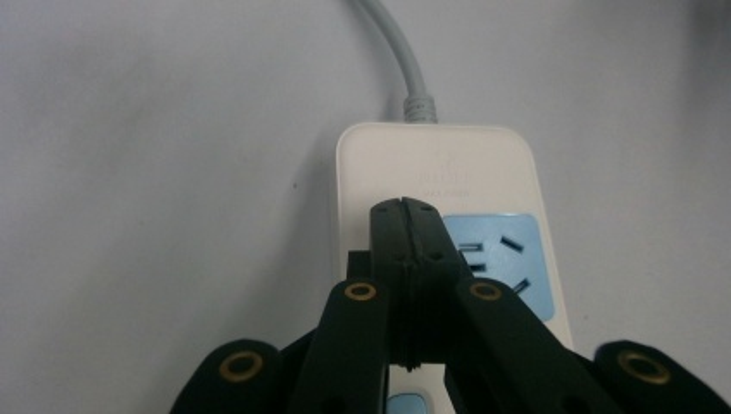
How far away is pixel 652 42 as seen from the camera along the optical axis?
0.20 meters

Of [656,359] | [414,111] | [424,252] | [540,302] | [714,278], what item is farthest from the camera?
[714,278]

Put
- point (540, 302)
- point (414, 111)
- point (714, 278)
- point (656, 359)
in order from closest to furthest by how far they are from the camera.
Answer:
point (656, 359) < point (540, 302) < point (414, 111) < point (714, 278)

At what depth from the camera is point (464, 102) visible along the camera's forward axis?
16.9 cm

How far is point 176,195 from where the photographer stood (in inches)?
5.31

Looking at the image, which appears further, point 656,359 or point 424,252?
point 424,252

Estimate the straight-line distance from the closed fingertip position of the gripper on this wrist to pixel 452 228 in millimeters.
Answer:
18

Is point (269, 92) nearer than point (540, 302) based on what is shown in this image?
No

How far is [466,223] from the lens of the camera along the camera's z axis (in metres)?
0.12

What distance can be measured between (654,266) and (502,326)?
5.56 inches

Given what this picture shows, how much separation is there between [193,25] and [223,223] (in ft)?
0.29

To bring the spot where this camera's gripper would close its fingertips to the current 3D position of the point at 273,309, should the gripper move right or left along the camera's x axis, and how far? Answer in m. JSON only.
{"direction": "left", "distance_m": 0.042}

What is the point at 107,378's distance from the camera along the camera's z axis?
11.4cm

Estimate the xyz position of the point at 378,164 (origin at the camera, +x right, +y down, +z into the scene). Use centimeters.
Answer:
(0.5, -1.3, 12.0)

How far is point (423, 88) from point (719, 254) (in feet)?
0.50

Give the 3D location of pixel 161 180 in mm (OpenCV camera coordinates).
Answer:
(-74, -9, 136)

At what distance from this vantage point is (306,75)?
160mm

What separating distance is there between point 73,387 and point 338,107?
13.2 centimetres

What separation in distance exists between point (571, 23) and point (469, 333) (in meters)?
0.20

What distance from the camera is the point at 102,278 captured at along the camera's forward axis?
12.2 centimetres

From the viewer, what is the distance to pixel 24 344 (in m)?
0.11

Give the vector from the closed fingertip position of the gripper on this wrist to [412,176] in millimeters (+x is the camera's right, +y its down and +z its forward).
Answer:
(5, -16, 8)

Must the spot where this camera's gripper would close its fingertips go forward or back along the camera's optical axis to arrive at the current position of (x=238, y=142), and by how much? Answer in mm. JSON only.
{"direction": "forward", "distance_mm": 33}

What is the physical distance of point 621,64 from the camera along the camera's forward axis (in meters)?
0.19

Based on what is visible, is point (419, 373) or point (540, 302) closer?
point (419, 373)

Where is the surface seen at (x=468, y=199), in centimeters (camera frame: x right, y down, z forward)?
(3.4, -0.2, 12.1)

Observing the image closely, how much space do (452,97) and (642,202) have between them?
0.10 m
